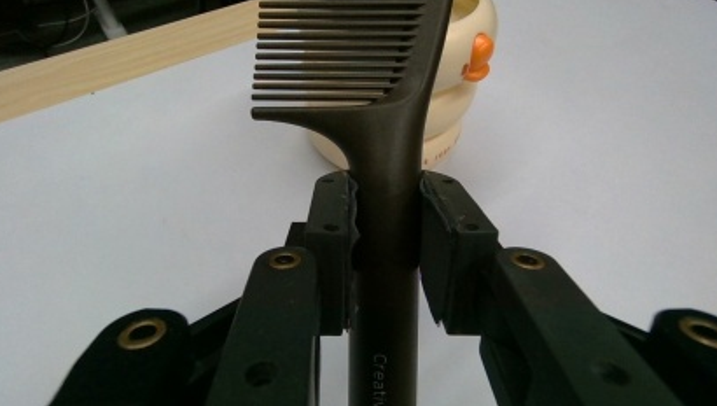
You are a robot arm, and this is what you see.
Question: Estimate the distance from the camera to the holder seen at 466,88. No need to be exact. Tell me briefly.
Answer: Around 8 inches.

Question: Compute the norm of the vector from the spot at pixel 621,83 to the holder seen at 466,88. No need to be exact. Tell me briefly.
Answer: Somewhere around 8 inches.

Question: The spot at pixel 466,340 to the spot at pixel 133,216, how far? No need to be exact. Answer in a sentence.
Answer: My estimate is 8 inches.

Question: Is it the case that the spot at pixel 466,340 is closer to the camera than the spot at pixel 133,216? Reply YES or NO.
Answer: YES.

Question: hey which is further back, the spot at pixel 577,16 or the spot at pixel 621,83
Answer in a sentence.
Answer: That would be the spot at pixel 577,16.

